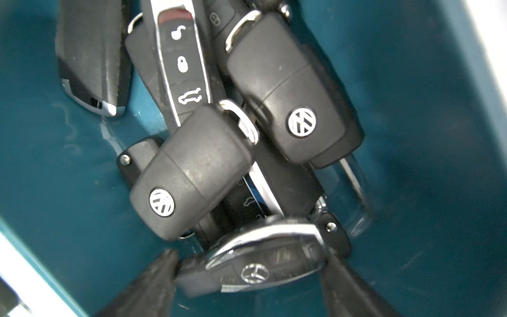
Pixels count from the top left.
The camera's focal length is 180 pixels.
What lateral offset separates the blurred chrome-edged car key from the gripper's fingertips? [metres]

0.003 m right

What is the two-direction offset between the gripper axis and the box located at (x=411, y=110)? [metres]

0.073 m right, 0.070 m up

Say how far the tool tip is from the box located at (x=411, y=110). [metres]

0.103 m

